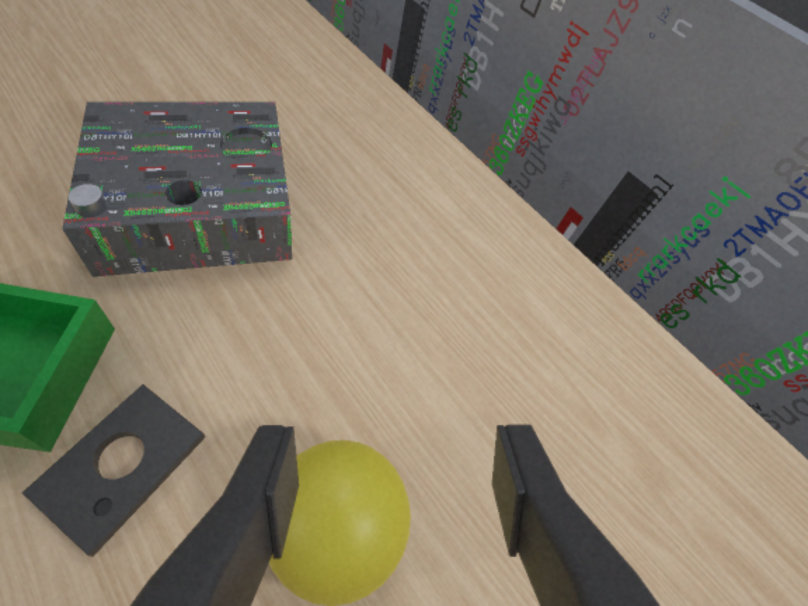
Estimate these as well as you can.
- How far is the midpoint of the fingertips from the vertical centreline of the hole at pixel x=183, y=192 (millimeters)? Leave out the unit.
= 224
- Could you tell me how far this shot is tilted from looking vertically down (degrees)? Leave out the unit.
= 32
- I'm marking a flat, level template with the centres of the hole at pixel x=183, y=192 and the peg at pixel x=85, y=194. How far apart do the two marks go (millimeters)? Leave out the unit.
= 52
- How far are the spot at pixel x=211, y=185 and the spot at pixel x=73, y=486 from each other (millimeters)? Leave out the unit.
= 186
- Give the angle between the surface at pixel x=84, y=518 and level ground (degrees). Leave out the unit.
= 0
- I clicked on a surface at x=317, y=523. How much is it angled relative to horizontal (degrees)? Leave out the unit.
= 22
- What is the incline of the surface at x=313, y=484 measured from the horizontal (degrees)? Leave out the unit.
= 26
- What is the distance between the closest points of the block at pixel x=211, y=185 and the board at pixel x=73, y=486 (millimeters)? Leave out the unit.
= 85
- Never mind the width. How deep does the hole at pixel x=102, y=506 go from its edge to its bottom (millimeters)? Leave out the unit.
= 4
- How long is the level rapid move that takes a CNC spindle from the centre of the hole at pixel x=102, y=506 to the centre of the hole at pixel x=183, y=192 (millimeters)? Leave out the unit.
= 179
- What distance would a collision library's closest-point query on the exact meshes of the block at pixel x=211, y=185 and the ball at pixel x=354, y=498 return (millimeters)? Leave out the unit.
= 146
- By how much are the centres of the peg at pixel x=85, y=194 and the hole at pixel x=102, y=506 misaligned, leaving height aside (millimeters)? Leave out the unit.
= 165
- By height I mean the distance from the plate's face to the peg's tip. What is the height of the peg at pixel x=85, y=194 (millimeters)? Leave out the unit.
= 11
